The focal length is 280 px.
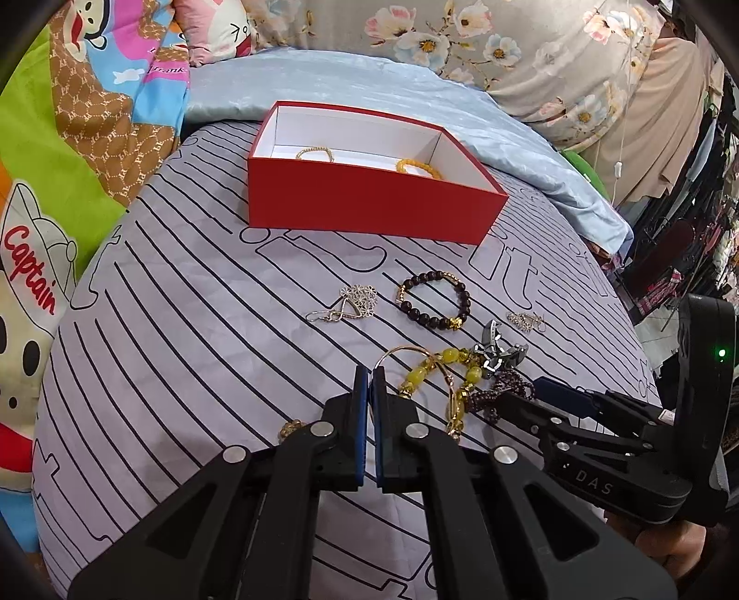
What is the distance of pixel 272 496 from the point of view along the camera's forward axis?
51mm

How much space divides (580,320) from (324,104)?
0.40 meters

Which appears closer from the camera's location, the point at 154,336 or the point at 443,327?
the point at 154,336

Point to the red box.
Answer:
(369, 210)

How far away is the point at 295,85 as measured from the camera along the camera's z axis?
1.377 ft

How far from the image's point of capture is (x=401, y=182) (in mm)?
203

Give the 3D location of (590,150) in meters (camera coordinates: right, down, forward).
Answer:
(1.060, -0.716, 0.906)

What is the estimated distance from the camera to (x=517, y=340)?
0.22 metres

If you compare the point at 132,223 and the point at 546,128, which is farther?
the point at 546,128

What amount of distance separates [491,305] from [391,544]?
20.1cm

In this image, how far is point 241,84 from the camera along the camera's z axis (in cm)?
38.5

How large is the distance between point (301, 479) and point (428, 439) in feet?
0.12

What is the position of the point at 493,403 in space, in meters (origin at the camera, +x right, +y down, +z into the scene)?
(0.083, 0.069, 0.170)

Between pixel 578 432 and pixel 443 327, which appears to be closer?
pixel 578 432

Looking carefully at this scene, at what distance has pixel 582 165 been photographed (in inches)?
33.99

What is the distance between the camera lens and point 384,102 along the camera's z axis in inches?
17.91

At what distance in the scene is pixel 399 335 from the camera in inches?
7.60

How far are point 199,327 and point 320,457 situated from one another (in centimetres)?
12.9
